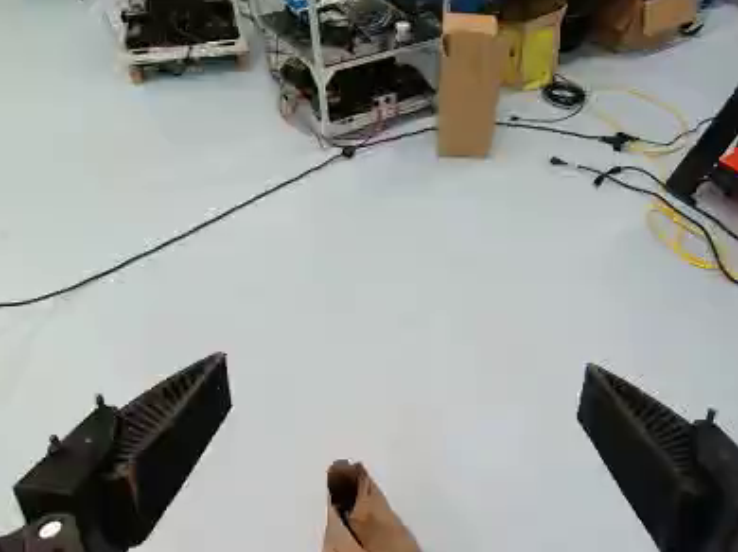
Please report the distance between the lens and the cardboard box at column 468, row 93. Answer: About 153.7 centimetres from the camera.
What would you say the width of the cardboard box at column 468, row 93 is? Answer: 19.8 centimetres, roughly.
